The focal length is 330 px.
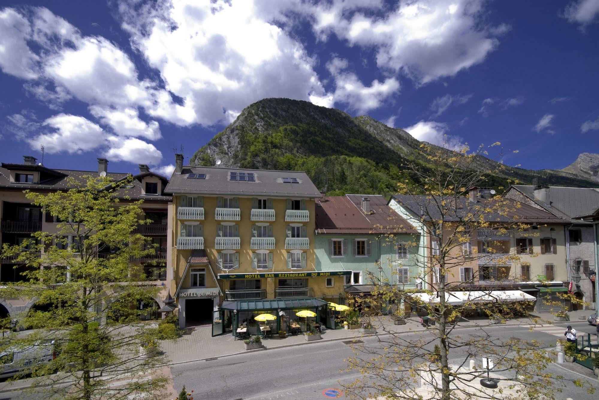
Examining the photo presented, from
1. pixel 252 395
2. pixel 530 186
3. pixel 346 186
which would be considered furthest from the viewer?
pixel 346 186

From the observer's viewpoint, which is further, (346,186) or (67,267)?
(346,186)

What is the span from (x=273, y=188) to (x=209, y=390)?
1823 centimetres

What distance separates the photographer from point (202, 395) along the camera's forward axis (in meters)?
15.5

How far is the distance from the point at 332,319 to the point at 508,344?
70.2 ft

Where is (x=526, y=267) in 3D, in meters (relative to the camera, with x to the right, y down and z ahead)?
(23.74, 7.12, 34.47)

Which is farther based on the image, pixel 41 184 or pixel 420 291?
pixel 41 184

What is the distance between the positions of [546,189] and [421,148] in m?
39.9

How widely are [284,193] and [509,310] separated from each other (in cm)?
2385

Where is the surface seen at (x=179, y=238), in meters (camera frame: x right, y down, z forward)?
(-10.14, 3.25, 27.73)

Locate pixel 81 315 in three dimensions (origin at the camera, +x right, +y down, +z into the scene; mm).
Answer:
(-6275, 3331, 9461)

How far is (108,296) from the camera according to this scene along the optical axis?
33.7 feet

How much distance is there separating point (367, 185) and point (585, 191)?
4270 cm

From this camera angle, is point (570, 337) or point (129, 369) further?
point (570, 337)

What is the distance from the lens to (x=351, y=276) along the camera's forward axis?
31.4 m

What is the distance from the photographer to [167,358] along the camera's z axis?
1966 cm

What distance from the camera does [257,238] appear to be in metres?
29.4

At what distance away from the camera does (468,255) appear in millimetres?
8938

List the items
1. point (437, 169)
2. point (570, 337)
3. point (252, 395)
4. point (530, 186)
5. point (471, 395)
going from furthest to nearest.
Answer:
1. point (530, 186)
2. point (570, 337)
3. point (252, 395)
4. point (437, 169)
5. point (471, 395)

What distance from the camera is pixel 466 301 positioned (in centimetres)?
853

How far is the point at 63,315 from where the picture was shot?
948cm

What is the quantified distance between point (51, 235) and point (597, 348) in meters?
28.8

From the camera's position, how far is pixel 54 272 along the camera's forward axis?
9945mm
